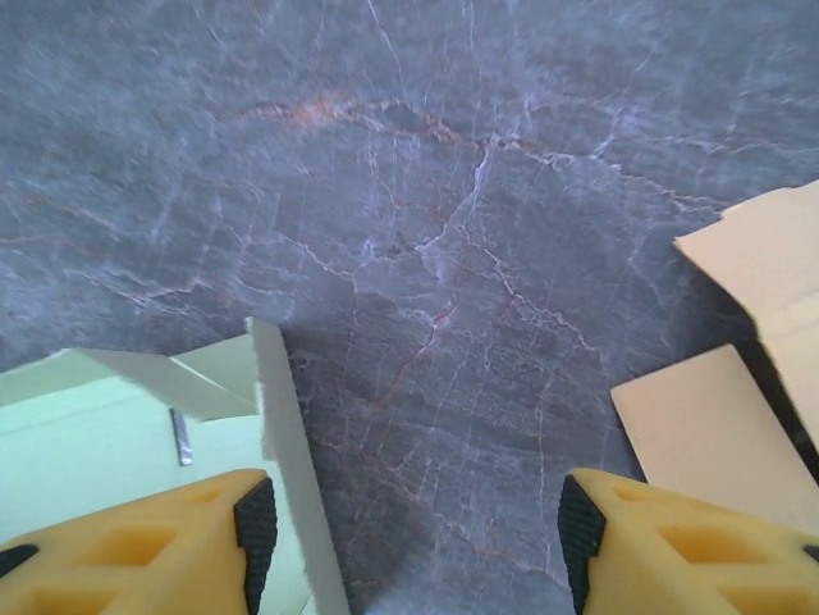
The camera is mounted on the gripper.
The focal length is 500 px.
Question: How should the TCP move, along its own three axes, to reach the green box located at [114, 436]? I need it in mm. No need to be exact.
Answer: 106 millimetres to the left, 46 millimetres down and 68 millimetres forward

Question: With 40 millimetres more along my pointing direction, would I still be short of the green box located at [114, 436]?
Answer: yes

